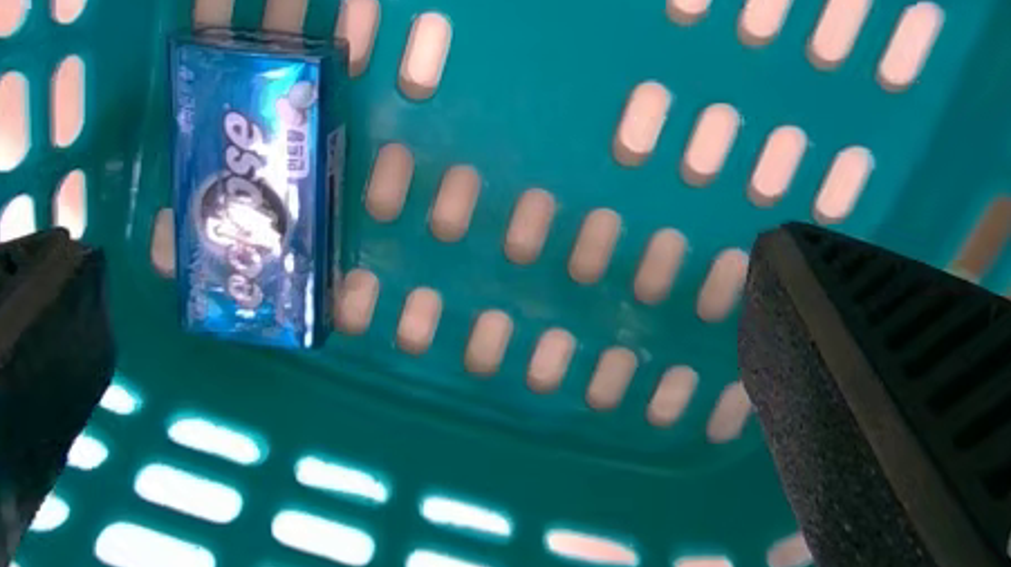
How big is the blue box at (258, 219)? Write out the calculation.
Real span ≈ 7.8 cm
Edge pixels: (258, 34), (258, 344)
Span in pixels = 344 - 34 = 310 px
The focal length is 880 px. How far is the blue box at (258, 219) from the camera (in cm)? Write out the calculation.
Depth = focal length · real span / span in pixels = 880 · 7.8 / 310 = 22.1 cm
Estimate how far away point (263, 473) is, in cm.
22.0
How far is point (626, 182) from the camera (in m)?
0.223
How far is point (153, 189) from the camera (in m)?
0.234
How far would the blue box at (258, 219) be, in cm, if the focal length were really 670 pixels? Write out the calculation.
Depth = focal length · real span / span in pixels = 670 · 7.8 / 310 = 16.9 cm
